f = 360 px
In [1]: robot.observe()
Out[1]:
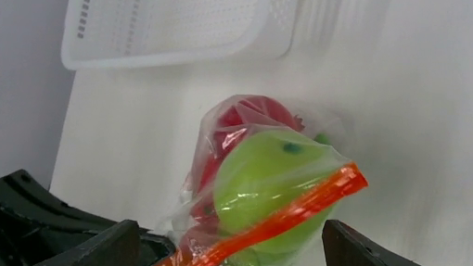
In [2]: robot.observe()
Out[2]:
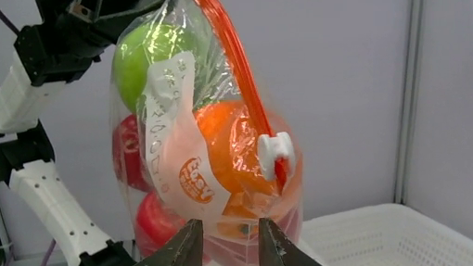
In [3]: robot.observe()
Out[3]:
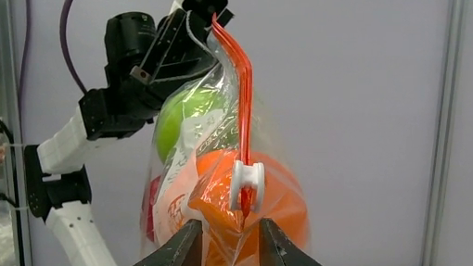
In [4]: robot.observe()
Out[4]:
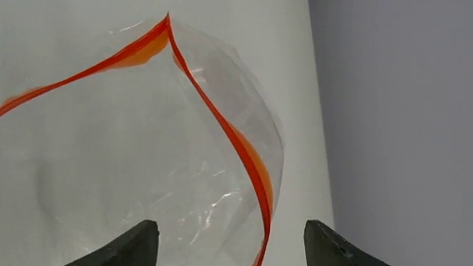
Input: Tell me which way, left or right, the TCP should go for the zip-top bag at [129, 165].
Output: Left.
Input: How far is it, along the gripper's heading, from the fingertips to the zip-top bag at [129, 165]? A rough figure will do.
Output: 4 in.
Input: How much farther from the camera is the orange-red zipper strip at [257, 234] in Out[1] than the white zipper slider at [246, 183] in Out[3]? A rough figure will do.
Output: 2 in.
